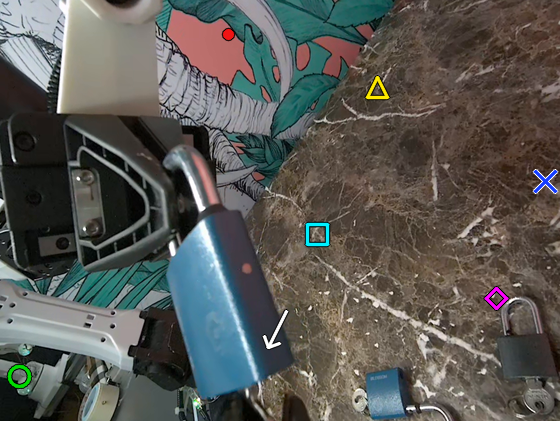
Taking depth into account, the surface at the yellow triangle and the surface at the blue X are 12.8 inches apart.
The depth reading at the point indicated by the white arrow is 3.0 inches.
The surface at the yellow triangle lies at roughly 22.9 inches from the camera.
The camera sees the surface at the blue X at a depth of 12.2 inches.
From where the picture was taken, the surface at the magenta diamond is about 11.5 inches away.
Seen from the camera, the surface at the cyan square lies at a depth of 20.1 inches.
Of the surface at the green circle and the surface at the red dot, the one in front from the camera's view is the surface at the red dot.
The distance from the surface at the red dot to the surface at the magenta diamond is 23.0 inches.
